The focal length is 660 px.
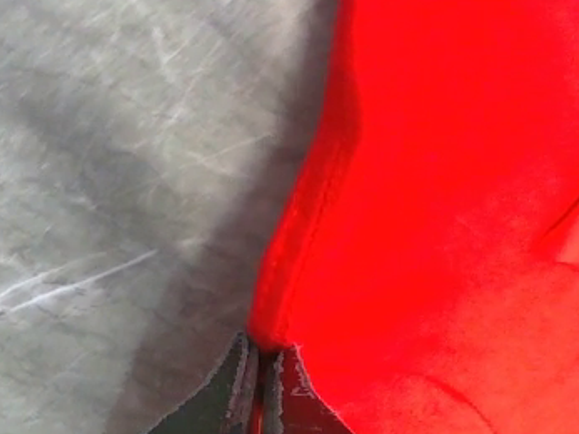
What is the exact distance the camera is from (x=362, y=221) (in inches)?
6.88

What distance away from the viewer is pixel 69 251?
149 millimetres

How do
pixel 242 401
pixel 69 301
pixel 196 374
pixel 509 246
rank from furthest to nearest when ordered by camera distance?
pixel 509 246, pixel 196 374, pixel 69 301, pixel 242 401

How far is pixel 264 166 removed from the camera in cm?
15.9

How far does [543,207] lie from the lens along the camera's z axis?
197mm

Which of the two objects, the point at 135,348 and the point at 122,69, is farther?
the point at 135,348

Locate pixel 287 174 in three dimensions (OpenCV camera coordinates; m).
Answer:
(0.000, -0.010, 0.163)

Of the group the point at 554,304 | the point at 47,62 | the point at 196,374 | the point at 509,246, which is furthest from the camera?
the point at 554,304

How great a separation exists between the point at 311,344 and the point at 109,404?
5.8 centimetres

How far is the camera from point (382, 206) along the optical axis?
0.175m

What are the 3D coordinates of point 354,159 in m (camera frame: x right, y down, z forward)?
(0.016, -0.014, 0.166)

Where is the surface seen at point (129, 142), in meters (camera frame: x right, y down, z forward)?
(-0.035, -0.016, 0.144)

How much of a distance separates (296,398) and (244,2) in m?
0.084

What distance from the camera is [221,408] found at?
9.7 centimetres

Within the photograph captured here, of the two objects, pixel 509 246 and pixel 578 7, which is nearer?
pixel 578 7

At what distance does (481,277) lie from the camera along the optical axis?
20.2cm

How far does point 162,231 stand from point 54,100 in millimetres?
39

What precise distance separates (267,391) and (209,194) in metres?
0.062

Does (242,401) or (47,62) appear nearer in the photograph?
(242,401)

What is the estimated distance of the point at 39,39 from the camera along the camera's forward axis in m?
0.129

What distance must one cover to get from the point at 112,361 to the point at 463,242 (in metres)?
0.104

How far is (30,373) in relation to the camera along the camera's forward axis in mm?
159

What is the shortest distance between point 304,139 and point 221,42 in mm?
31
